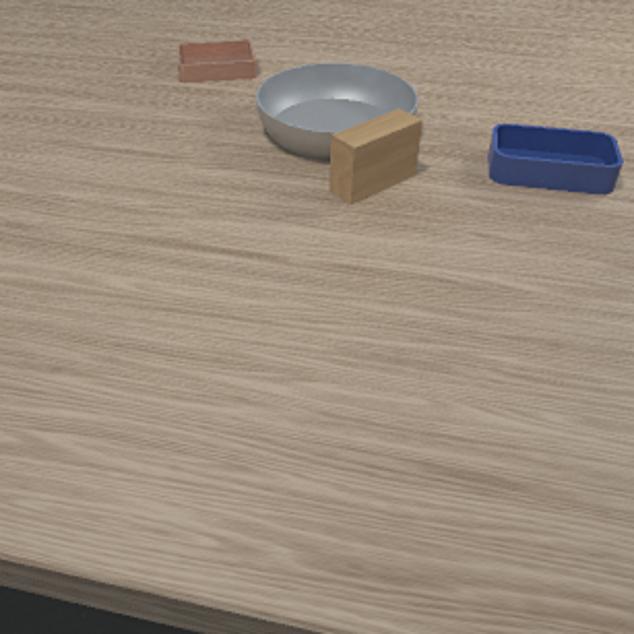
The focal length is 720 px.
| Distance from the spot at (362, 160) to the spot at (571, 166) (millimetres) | 162 |
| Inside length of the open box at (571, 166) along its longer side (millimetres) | 89 |
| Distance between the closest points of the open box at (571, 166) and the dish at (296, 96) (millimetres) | 64 |
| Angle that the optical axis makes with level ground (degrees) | 42 |
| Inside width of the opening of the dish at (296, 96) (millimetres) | 136 |
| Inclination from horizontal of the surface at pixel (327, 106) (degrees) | 3 |
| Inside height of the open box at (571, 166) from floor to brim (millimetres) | 21 |
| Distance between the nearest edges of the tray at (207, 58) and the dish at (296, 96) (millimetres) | 65 |
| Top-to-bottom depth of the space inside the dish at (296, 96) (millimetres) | 31 |
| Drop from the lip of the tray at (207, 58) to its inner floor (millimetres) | 15 |
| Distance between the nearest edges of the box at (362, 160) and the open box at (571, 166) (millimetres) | 59 |
